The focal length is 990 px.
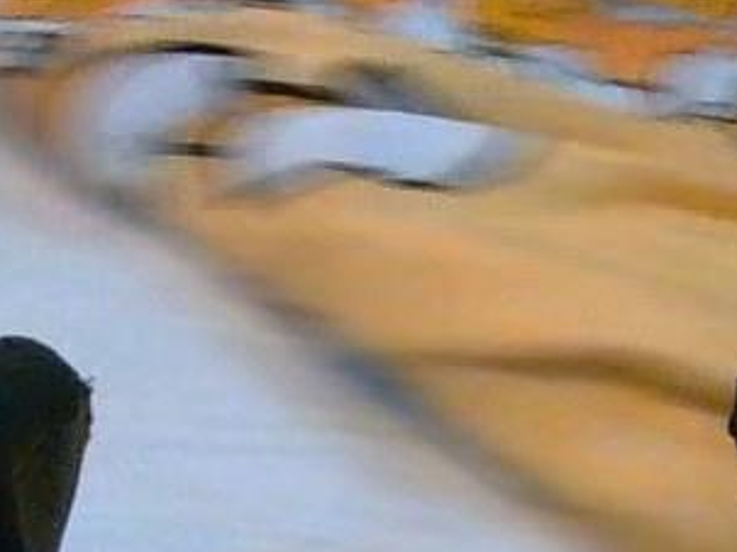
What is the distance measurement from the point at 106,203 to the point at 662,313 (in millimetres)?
279

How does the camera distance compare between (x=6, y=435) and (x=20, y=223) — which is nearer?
(x=6, y=435)

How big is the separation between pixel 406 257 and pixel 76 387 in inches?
9.73

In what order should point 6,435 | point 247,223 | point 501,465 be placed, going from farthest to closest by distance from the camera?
point 247,223 > point 501,465 > point 6,435

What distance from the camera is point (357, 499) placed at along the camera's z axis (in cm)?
31.8

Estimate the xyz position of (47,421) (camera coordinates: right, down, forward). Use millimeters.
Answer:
(-29, 13, 89)

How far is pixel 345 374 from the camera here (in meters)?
0.369

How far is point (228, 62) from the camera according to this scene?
1.423 ft

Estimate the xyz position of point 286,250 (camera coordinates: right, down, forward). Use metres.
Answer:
(-0.031, -0.009, 0.371)

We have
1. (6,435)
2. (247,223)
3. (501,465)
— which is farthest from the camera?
(247,223)

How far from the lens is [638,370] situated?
293mm

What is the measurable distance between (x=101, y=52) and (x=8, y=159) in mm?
101

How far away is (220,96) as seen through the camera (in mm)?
424

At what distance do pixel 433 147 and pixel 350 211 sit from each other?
56 millimetres

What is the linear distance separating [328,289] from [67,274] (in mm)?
134

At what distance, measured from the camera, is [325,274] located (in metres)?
0.357

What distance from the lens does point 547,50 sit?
2.039 ft

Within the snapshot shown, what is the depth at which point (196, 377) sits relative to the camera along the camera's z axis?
36.8cm

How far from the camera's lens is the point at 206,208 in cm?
40.7

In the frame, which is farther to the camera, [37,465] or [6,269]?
[6,269]

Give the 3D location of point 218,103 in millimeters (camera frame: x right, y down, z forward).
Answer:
(-64, -72, 423)

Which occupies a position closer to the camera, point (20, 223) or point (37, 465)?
point (37, 465)

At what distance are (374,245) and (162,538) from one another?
0.399 feet
